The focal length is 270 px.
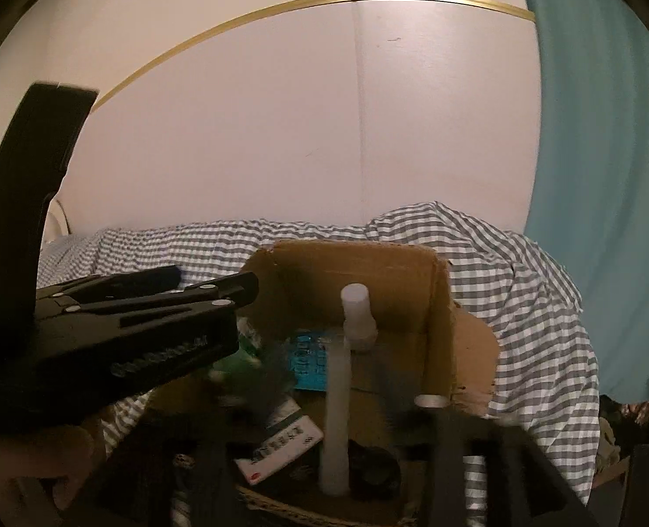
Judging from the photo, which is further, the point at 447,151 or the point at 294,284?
the point at 447,151

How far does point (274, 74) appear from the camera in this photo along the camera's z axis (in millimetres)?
407

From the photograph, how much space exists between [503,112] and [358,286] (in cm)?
39.2

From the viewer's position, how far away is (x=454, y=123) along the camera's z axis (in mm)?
375

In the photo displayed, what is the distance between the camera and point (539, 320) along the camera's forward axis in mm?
248

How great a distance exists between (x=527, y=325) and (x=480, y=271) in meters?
0.10

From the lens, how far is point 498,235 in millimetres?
385

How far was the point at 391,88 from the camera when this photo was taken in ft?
1.23

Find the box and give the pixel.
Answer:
(440, 310)

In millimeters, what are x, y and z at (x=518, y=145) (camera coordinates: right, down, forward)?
(339, -214, 351)

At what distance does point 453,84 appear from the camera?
0.34 meters

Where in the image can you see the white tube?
(337,419)

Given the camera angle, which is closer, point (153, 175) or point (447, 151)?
point (447, 151)

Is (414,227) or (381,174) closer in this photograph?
(414,227)

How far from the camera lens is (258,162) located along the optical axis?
51.3 centimetres

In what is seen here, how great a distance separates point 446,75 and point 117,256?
91.1cm

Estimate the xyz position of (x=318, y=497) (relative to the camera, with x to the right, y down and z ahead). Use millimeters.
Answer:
(-7, 227, 189)

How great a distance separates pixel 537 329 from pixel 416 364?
6.51 inches

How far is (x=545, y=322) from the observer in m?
0.24
